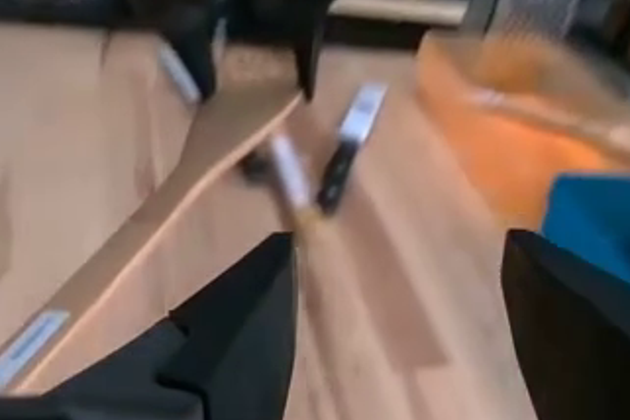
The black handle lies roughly 42.9 cm from the fingertips.
